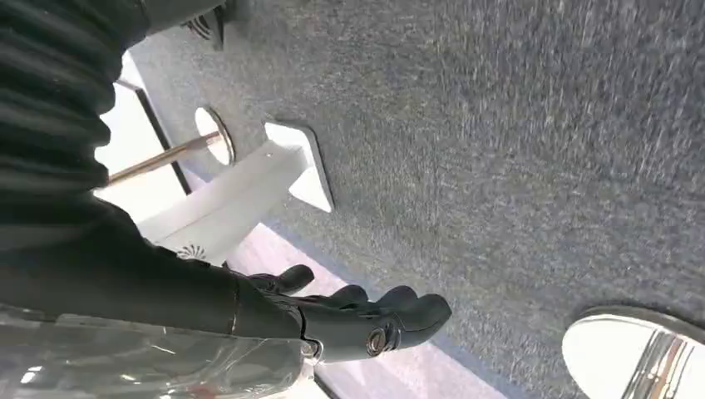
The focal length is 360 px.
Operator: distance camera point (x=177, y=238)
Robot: 97.7 cm
